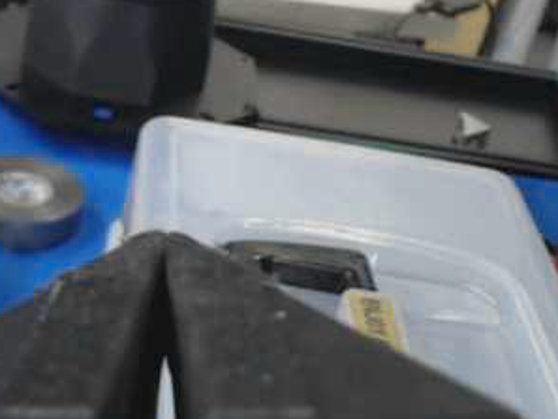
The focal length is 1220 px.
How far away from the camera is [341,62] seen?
959 millimetres

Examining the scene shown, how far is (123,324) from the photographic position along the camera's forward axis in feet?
0.372

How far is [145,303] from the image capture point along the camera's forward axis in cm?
12.4

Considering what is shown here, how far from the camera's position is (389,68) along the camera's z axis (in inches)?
37.87

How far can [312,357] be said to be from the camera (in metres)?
0.102

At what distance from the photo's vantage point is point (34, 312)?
11.8 centimetres

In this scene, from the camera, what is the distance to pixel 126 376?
111 mm

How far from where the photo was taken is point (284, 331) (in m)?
0.109

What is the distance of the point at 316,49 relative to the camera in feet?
3.135
